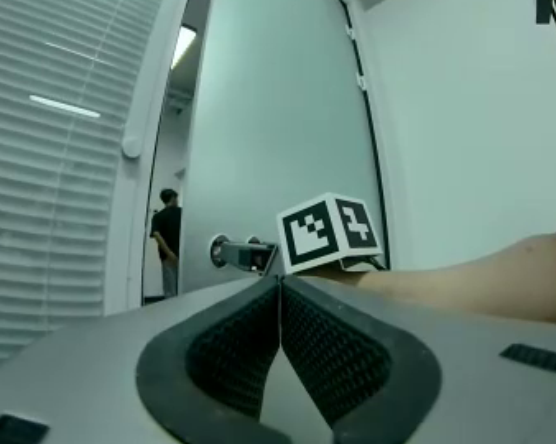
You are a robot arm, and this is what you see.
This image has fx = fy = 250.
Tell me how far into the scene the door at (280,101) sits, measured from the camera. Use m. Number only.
0.593
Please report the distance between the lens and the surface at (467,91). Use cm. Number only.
83.8
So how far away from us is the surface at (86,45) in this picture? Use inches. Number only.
11.2
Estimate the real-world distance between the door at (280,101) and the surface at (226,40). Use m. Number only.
0.209
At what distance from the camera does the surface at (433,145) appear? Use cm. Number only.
98.7
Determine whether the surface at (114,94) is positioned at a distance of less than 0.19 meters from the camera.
nope
